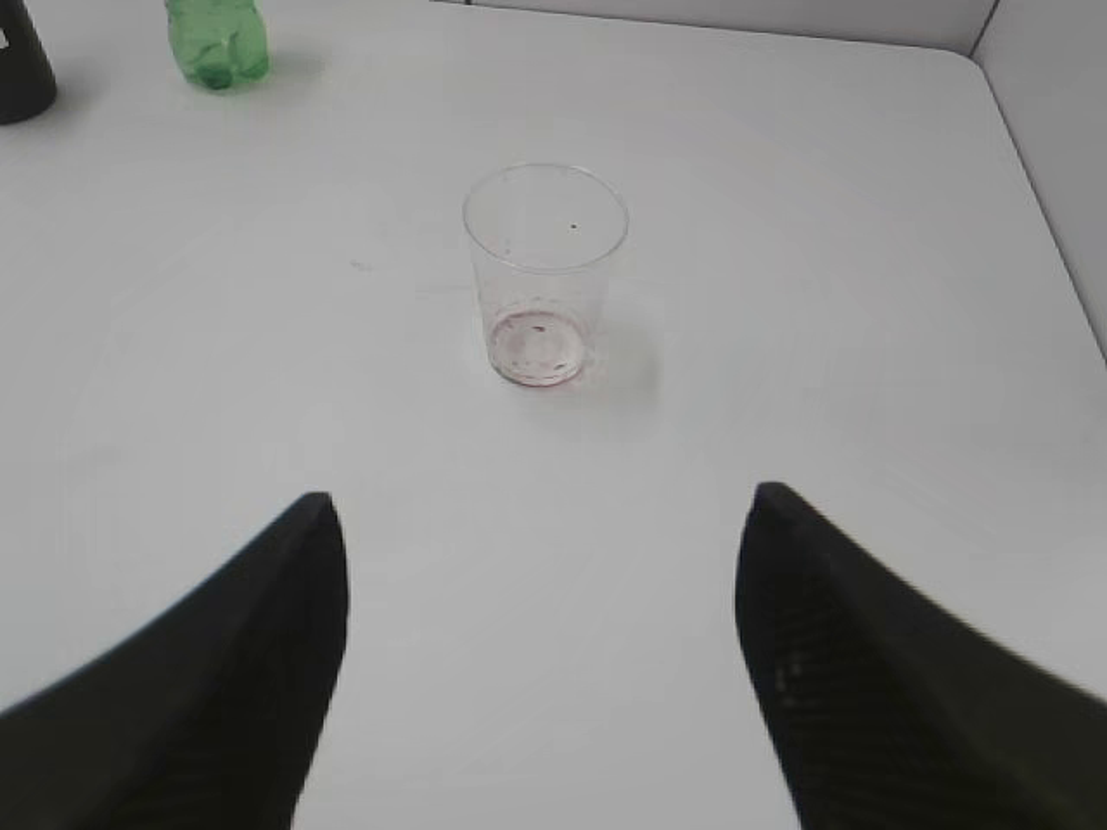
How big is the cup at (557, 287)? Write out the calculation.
Real size ~ 10.2 cm
Opposite edges: (536, 165), (573, 376)
Apparent size = sqrt((573 - 536)**2 + (376 - 165)**2) = 214 px
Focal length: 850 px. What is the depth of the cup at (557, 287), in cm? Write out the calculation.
Depth = focal length * real size / apparent size = 850 * 10.2 / 214 = 40.5 cm
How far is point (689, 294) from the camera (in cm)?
46.1
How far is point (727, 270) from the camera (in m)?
0.47
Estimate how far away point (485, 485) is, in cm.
37.7
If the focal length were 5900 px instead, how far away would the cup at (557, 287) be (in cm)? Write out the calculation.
Depth = focal length * real size / apparent size = 5900 * 10.2 / 214 = 281.2 cm
